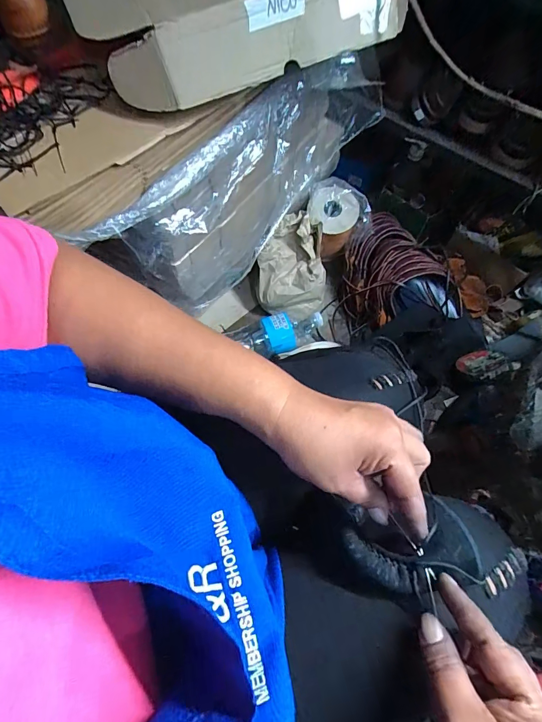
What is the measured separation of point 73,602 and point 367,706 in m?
0.22

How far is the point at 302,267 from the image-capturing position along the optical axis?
776mm

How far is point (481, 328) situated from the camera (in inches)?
31.36

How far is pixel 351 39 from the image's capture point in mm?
419

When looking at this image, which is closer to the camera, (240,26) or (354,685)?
(354,685)

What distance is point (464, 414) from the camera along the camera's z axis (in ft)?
2.31

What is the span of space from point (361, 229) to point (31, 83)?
58.3 centimetres

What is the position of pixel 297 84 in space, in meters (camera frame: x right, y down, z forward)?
(0.034, -0.352, 0.491)

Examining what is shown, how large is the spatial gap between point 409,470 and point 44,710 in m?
0.21

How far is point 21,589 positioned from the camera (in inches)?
5.20

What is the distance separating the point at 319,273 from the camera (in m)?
0.76

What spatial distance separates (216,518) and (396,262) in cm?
69.4

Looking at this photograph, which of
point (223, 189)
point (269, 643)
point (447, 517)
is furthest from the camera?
point (223, 189)

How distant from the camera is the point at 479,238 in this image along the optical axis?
0.80m

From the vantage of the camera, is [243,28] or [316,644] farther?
[243,28]

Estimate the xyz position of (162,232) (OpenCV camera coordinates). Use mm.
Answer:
(-130, -153, 460)

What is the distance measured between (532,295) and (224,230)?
0.64m

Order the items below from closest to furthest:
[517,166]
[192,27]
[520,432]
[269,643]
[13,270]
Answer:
[269,643] → [13,270] → [192,27] → [520,432] → [517,166]

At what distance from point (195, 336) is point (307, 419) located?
0.313ft

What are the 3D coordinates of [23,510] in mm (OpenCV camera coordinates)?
(-88, 53, 137)

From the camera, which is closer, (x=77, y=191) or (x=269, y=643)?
(x=269, y=643)

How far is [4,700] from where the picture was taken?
11.5 cm

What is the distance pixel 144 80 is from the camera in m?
0.39
